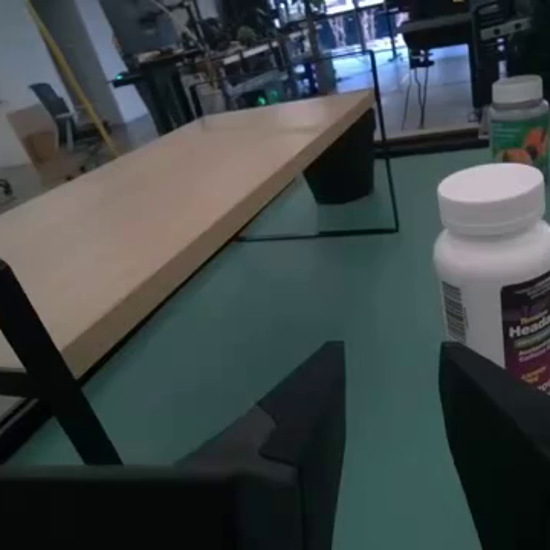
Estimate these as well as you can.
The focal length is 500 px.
Horizontally, the gripper falls on this side of the white bottle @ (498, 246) in the photo: left
The sideways direction that takes the gripper toward the cap @ (491, 196) is right.
